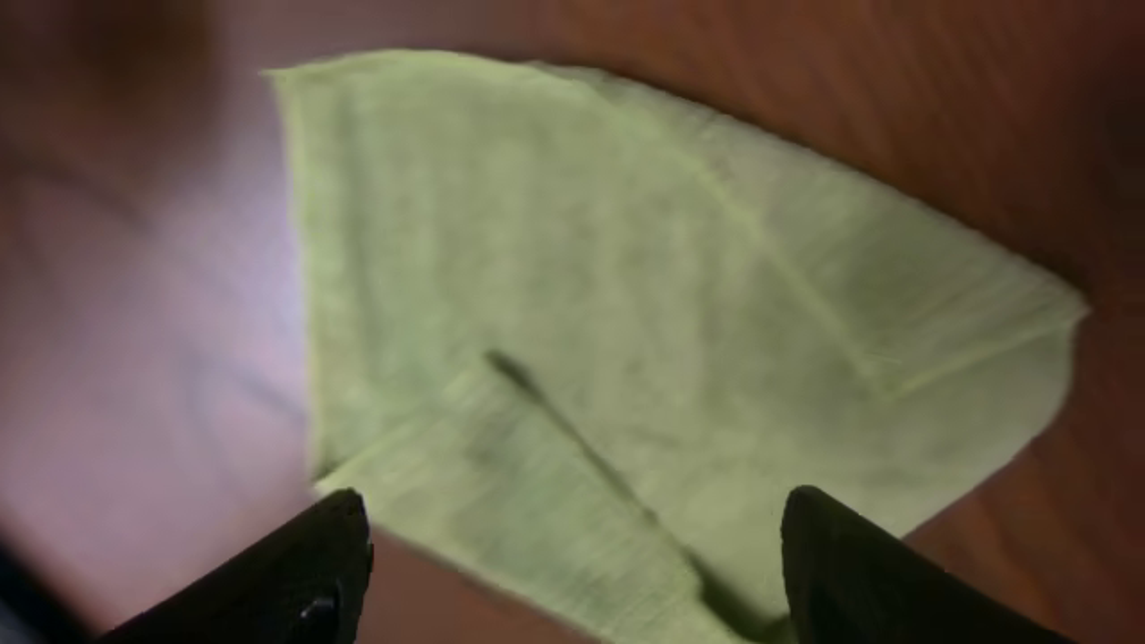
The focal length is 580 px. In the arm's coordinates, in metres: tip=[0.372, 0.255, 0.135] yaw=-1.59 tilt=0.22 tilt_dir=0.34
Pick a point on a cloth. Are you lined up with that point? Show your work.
Cloth: pixel (664, 306)
Where the gripper would land: (597, 327)
Error right in the image ≈ 0.027 m
Error up in the image ≈ 0.010 m
Image right, in the arm's axes = (cos(yaw), sin(yaw)) = (cos(-1.59), sin(-1.59)) = (-0.019, -1.000)
Image up, in the arm's axes = (-sin(yaw), cos(yaw)) = (1.000, -0.019)
Move = error right × image right + error up × image up = 0.027 × (-0.019, -1.000) + 0.010 × (1.000, -0.019) = (0.009, -0.027) m
New position = tip + move = (0.372, 0.255) + (0.009, -0.027) = (0.381, 0.228) m
Distance to move = √(0.009² + (-0.027)²) = 0.028 m
Lined up (within 0.02 m)? 0.028 ≥ 0.02, so no
